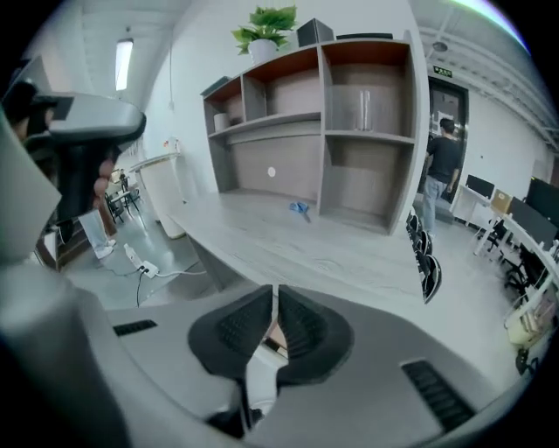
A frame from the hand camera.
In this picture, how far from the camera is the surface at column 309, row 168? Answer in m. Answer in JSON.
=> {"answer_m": 0.531}
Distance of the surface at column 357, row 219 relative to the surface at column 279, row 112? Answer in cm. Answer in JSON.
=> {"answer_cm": 54.1}
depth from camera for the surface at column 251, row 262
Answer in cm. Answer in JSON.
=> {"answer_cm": 29.1}
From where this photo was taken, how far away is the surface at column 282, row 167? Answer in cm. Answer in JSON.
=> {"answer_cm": 60.6}
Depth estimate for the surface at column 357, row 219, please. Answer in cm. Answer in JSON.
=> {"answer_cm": 42.7}
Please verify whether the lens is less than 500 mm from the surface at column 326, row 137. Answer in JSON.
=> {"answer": true}
